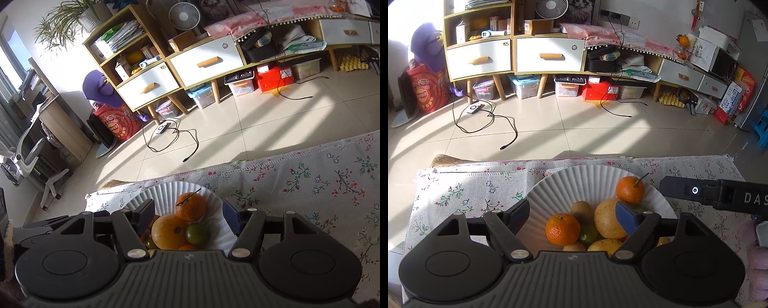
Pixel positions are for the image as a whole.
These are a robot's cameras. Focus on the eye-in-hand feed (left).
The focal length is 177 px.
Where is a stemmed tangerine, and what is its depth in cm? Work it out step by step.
Location: (191, 205)
Endpoints: (175, 211), (206, 203)
Size in the image = √((206 − 175)² + (211 − 203)²) = 32 px
Actual size ≈ 3.8 cm
Distance from the camera = focal length × actual size / size in the image = 177 × 3.8 / 32 = 21.0 cm
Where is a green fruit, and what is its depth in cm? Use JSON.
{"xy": [197, 233], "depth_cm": 18.6}
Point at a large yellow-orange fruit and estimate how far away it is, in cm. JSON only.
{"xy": [170, 233], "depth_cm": 19.3}
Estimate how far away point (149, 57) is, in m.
0.936
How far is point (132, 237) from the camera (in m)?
0.067
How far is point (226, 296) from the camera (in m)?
0.037
